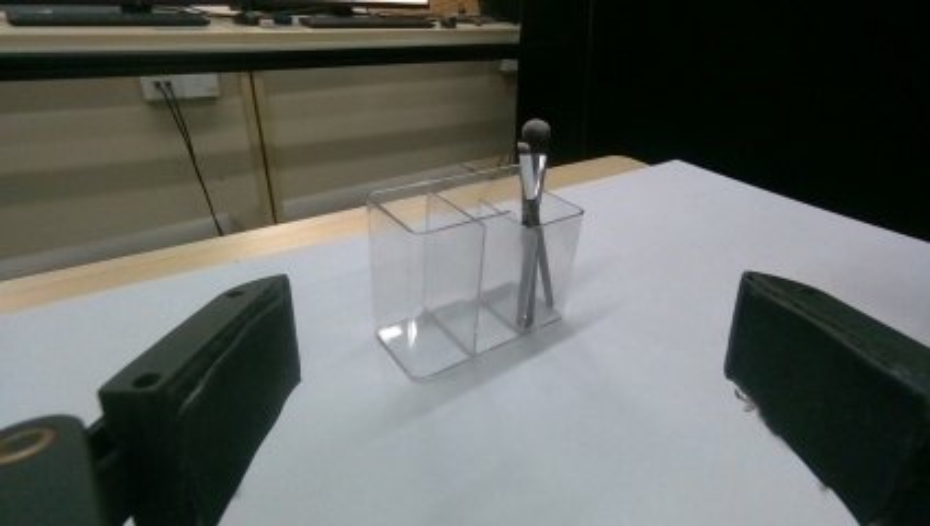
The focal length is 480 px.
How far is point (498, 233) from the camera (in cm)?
26.5
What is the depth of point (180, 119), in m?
1.218
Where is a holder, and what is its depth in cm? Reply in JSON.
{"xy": [470, 268], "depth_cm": 26.5}
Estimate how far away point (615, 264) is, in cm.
42.2
